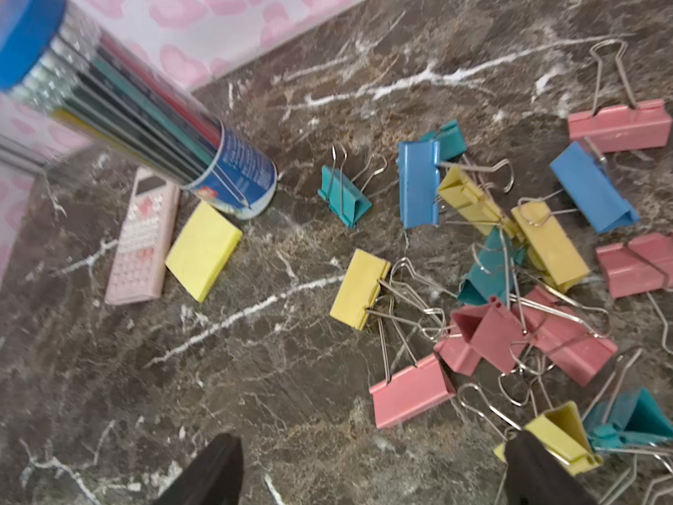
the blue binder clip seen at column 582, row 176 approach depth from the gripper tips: 0.150 m
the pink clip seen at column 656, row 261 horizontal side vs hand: right
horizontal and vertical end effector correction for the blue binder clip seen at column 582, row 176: right: 0.125 m, then up: 0.023 m
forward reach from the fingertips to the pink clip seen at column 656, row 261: 0.105 m
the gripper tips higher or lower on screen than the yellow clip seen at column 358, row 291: lower
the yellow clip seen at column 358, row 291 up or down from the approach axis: down
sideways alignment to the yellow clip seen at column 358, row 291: left: 0.008 m
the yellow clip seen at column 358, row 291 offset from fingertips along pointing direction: 0.165 m
